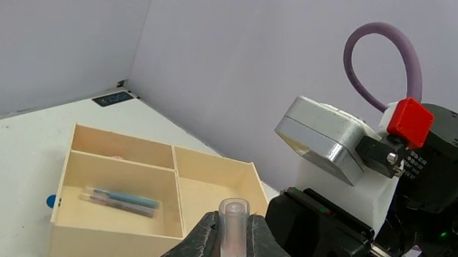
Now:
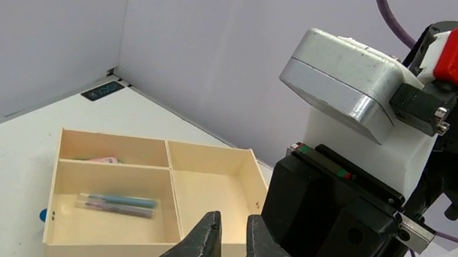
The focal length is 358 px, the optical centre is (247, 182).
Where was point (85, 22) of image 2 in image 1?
[105, 32]
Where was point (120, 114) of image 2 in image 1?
[128, 121]
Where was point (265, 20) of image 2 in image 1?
[274, 45]
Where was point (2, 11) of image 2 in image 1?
[32, 11]
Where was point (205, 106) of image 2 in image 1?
[209, 122]
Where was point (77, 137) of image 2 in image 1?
[89, 133]
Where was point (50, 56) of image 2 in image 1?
[68, 60]
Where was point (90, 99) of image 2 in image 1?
[100, 104]
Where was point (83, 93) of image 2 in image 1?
[94, 99]
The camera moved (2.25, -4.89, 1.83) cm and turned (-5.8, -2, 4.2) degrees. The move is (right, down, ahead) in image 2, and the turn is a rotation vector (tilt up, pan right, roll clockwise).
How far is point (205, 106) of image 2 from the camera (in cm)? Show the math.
Same point in image 1: (209, 122)
Lens distortion: small
With the camera's turn undone = (209, 122) rotated by (5.8, 2, -4.2) degrees = (215, 87)
Shift in y = 87 - 106 = -19 px
Pixels from centre = 87 - 182 = -95 px
Depth = (focal length · move down - pixels from centre · move ahead) / shift = (358 · (-4.89) - (-95) · 1.83) / (-19) = (-1750.62 - (-173.85)) / (-19) = -1576.77 / (-19) = 83.0 cm
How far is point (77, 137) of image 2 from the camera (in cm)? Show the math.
Same point in image 1: (89, 133)
Lens distortion: small
With the camera's turn undone = (89, 133) rotated by (5.8, 2, -4.2) degrees = (97, 108)
Shift in y = 108 - 137 = -29 px
Pixels from centre = 108 - 182 = -74 px
Depth = (focal length · move down - pixels from centre · move ahead) / shift = (358 · (-4.89) - (-74) · 1.83) / (-29) = (-1750.62 - (-135.42)) / (-29) = -1615.2 / (-29) = 55.7 cm
